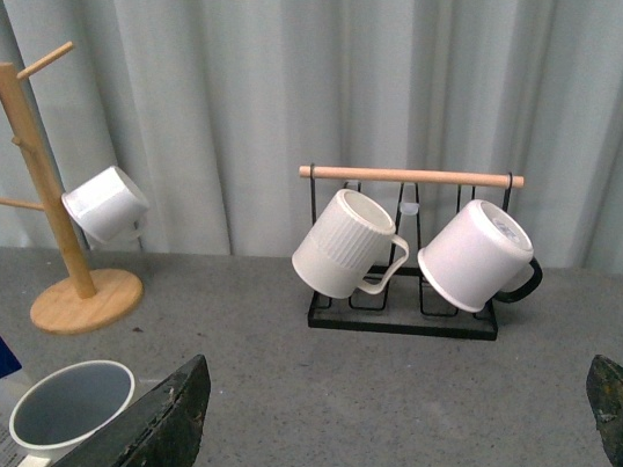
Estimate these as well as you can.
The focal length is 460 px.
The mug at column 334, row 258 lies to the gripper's left.
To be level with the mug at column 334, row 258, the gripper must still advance 0.348 meters.
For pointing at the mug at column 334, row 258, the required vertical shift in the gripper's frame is down.
